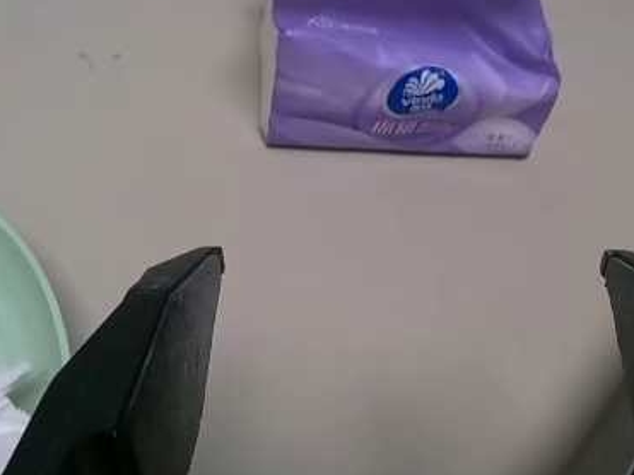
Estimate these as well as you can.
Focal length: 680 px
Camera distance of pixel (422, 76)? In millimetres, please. 246 millimetres
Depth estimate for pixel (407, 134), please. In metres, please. 0.268 metres
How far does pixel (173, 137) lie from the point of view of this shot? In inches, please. 10.6 inches
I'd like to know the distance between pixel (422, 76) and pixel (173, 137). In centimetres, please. 10.2 centimetres
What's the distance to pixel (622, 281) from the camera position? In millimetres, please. 108 millimetres
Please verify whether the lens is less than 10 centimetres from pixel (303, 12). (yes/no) no
